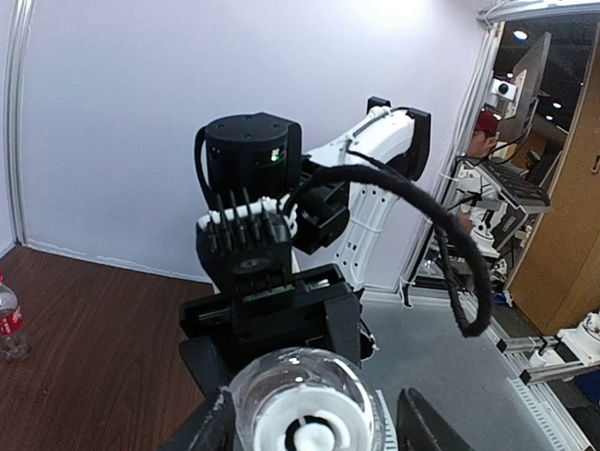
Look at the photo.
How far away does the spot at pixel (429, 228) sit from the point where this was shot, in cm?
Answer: 74.1 centimeters
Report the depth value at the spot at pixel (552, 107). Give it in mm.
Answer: 3378 millimeters
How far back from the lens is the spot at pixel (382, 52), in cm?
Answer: 59.0 centimeters
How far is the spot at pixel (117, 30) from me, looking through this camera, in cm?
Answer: 51.6 centimeters
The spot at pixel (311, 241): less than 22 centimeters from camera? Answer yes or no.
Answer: No
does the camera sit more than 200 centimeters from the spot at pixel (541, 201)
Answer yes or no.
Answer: No
